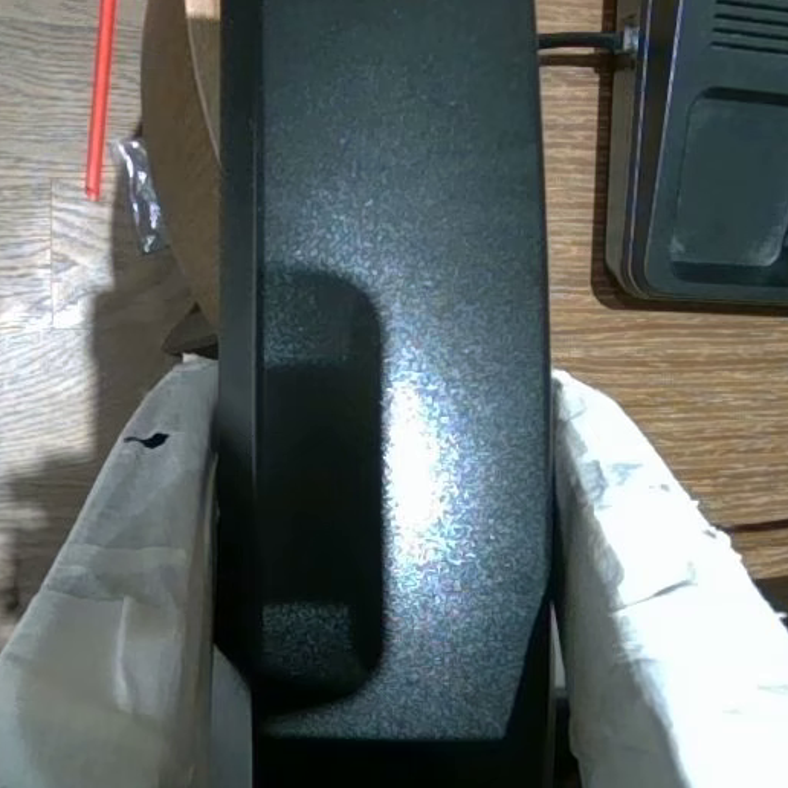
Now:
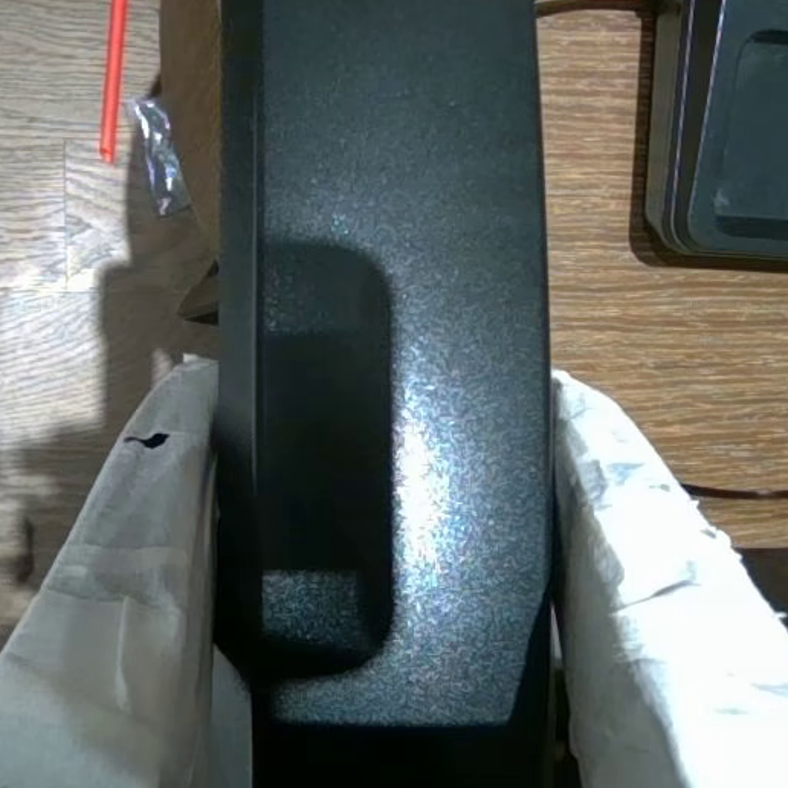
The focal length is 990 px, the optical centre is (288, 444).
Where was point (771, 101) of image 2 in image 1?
[722, 153]
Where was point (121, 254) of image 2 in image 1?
[107, 289]
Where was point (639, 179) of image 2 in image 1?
[599, 226]
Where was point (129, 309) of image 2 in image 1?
[114, 344]
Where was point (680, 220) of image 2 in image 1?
[637, 266]
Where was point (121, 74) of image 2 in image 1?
[106, 115]
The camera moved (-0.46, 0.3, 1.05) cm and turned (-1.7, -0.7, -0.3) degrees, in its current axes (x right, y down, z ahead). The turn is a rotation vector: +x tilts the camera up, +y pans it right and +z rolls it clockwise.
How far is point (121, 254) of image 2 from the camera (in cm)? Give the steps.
In image 1: (107, 289)
Lens distortion: small
Corrected for the turn = (107, 289) rotated by (1.7, 0.7, 0.3) degrees = (119, 258)
Parallax in y = 258 - 254 = 4 px, too small to triangulate
Estimated depth ≈ 86.6 cm
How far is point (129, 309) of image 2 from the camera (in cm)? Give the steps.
In image 1: (114, 344)
Lens distortion: small
Corrected for the turn = (114, 344) rotated by (1.7, 0.7, 0.3) degrees = (126, 314)
Parallax in y = 314 - 309 = 5 px, too small to triangulate
Estimated depth ≈ 87.4 cm
